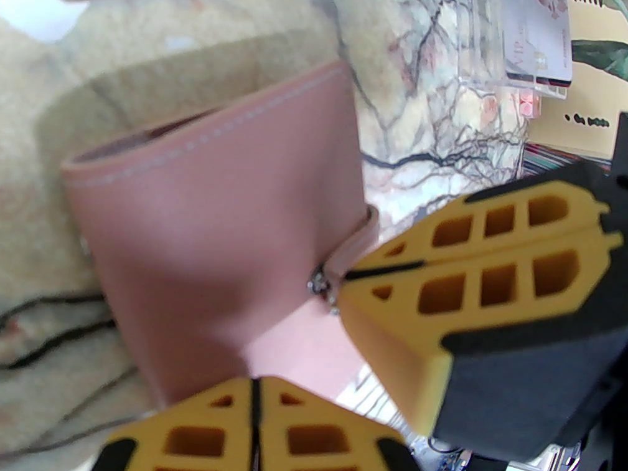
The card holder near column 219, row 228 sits four centimetres from the gripper's fingertips.
